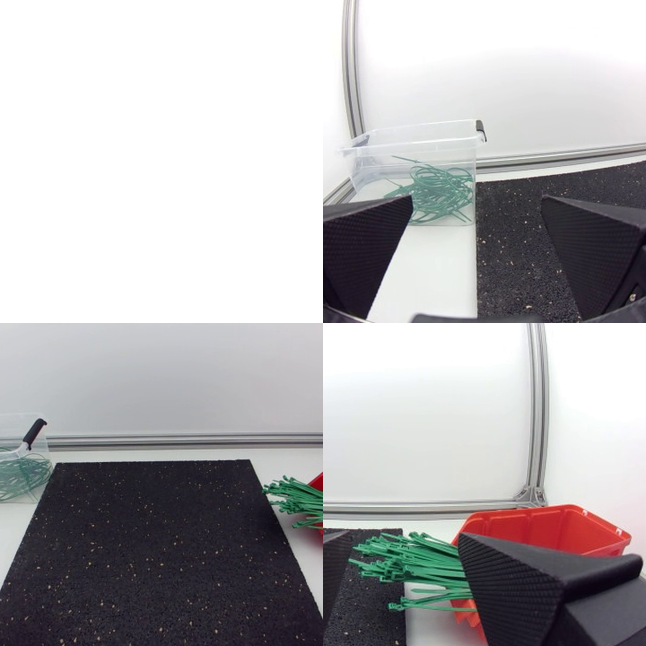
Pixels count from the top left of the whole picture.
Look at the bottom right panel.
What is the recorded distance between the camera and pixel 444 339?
1.761 ft

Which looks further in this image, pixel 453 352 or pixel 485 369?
pixel 485 369

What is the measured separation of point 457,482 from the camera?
648mm

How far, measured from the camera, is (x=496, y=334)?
0.578 meters

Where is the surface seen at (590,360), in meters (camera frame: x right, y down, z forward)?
(0.256, -0.257, 0.451)

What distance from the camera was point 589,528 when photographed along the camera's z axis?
0.348 m

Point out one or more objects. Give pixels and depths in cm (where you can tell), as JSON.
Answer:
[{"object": "red box", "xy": [551, 534], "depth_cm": 38.8}, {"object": "cable ties", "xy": [412, 565]}]

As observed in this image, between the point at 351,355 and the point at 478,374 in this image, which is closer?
the point at 351,355

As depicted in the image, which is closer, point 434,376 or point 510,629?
point 510,629

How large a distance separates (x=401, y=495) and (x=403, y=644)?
1.448 feet

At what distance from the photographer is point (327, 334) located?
1.401 feet

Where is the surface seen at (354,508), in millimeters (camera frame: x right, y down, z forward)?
(-315, 62, 530)

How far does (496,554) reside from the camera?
0.271ft

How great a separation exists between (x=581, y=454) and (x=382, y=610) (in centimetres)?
49.9

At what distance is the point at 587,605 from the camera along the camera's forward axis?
51 millimetres

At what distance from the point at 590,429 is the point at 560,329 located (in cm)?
27.1

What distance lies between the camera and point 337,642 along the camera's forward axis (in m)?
0.189

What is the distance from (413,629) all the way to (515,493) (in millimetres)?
519
